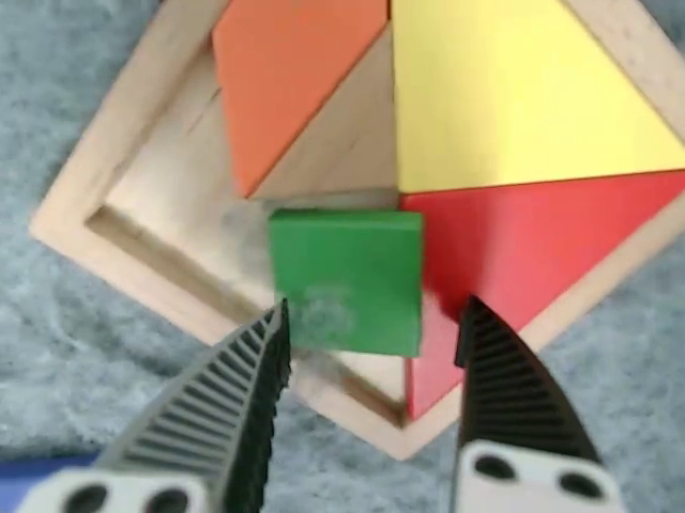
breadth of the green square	3.6 cm
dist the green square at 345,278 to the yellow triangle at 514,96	5.6 cm
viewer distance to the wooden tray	11.5 cm
